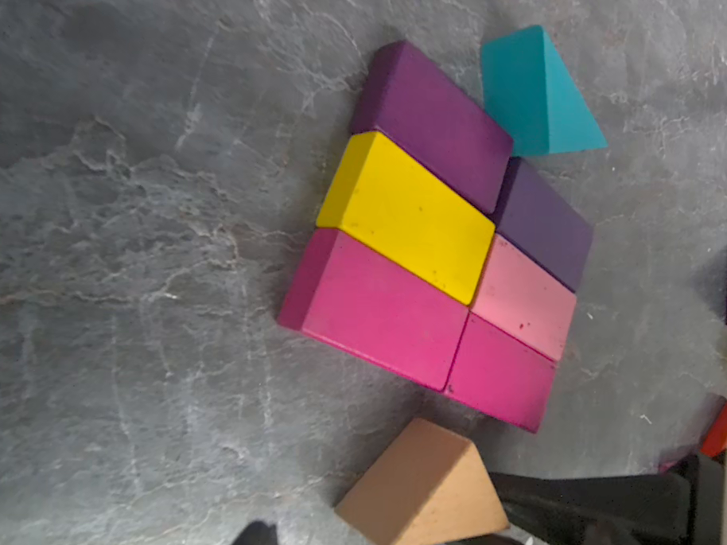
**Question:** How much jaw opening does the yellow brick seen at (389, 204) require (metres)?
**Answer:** The real-world width of the yellow brick seen at (389, 204) is close to 0.029 m.

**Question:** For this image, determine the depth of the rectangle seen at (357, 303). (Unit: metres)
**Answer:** As far as I can tell, the rectangle seen at (357, 303) is 0.155 m from the camera.

